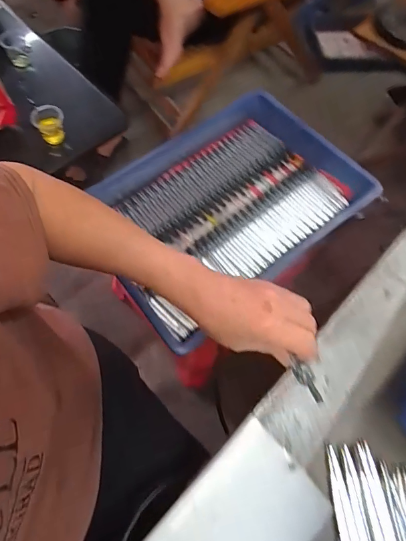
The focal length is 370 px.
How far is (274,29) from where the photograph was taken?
1.08 meters

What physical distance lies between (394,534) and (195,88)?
1.23 meters

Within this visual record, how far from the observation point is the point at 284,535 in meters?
0.36

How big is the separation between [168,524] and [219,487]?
52 millimetres

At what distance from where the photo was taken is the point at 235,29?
89.6cm

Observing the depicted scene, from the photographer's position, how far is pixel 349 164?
25.67 inches

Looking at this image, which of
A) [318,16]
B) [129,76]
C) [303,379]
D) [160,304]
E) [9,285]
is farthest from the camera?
[318,16]

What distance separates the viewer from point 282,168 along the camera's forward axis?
0.69 m

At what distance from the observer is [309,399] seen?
400mm

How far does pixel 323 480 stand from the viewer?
37.7 centimetres

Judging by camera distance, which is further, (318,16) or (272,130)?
(318,16)

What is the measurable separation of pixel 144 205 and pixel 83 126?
0.19 meters

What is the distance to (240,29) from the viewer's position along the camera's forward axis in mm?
905

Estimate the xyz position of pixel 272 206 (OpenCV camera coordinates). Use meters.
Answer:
(0.112, -0.122, 0.651)

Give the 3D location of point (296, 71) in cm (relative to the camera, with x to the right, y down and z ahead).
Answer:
(35.5, -80.2, 141.1)

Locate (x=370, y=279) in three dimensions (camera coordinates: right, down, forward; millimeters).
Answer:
(185, 1, 457)

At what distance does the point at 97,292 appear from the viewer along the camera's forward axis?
1.07 meters

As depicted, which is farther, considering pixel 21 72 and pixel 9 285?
pixel 21 72

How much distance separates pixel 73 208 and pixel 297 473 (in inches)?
12.21

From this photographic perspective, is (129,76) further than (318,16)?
No

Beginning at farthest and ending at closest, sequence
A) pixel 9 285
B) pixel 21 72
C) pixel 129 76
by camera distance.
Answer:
1. pixel 129 76
2. pixel 21 72
3. pixel 9 285

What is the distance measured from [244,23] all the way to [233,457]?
960 millimetres
